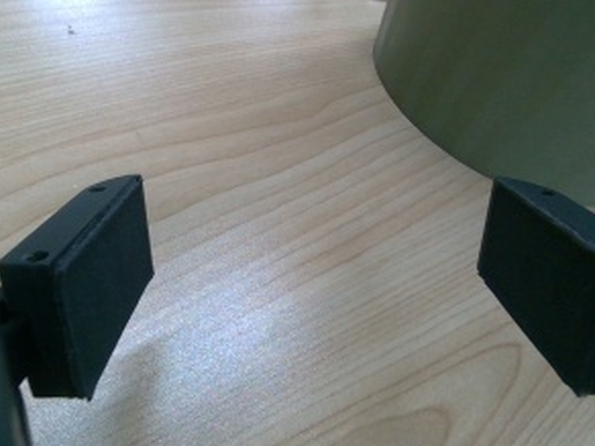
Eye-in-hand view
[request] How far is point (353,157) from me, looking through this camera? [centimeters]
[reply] 18.8 cm
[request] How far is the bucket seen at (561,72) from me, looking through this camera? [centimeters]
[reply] 15.5 cm
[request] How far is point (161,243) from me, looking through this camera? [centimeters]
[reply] 14.5 cm
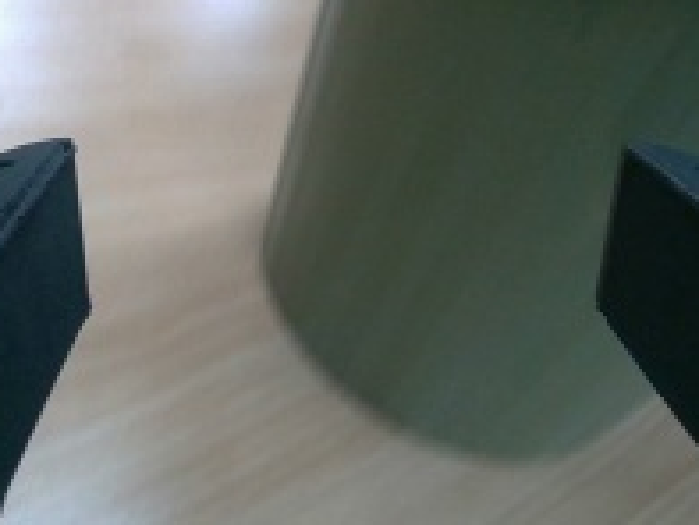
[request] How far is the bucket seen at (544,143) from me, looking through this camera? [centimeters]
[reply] 18.3 cm
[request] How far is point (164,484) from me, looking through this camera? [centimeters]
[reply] 22.9 cm
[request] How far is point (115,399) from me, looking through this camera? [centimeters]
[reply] 24.1 cm
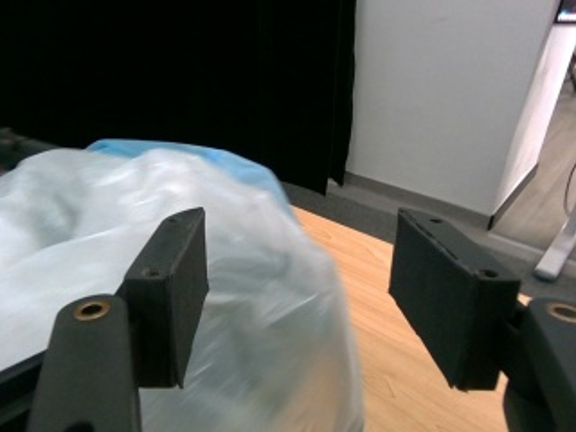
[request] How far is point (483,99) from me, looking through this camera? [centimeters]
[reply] 156.8 cm
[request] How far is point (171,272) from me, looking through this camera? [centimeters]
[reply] 7.1 cm
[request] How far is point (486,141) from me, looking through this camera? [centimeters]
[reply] 162.0 cm
